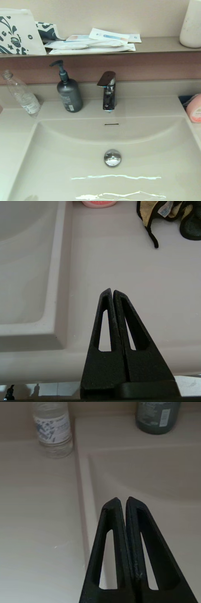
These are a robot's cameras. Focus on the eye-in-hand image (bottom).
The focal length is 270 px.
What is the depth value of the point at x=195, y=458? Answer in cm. approximately 51.7 centimetres
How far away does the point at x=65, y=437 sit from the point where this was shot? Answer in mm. approximately 519 millimetres
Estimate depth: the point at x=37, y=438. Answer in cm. approximately 58.2 centimetres
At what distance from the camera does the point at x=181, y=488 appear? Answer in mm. approximately 548 millimetres
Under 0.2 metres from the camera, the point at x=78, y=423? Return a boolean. false
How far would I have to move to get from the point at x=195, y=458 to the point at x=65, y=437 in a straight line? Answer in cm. approximately 25.0 centimetres
